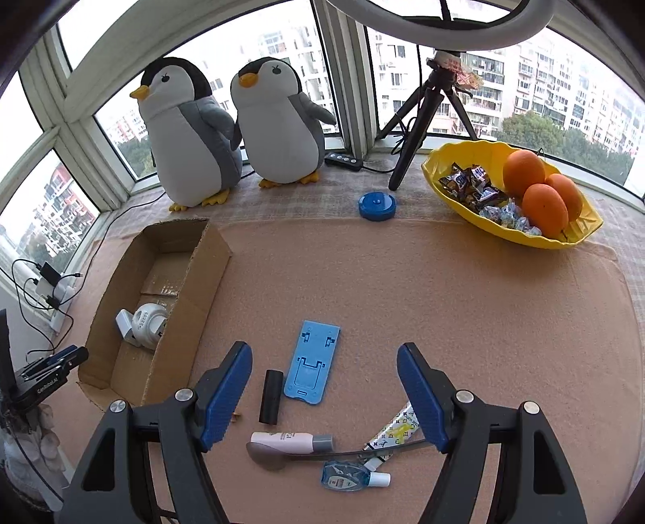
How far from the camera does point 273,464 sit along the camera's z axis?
0.17 m

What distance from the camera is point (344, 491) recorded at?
149 millimetres

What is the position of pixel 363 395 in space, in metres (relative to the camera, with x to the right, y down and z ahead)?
(0.035, 0.101, 0.201)

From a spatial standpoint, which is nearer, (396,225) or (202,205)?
(396,225)

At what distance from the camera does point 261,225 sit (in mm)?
342

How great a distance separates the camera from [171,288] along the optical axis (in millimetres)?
305

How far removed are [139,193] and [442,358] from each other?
80.7 centimetres

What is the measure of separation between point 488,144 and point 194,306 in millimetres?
480

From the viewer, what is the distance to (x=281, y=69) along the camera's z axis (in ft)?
0.78

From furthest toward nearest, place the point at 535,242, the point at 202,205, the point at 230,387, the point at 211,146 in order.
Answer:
the point at 202,205, the point at 211,146, the point at 535,242, the point at 230,387

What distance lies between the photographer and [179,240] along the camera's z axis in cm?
32.0

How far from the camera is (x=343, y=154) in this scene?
1.322 feet

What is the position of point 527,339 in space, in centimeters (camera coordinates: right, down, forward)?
(21.0, 6.1, 18.7)

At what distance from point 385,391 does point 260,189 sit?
360 mm

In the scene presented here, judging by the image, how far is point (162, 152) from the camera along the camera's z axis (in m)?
0.32

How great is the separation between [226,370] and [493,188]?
0.38 metres

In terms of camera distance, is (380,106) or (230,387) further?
(380,106)
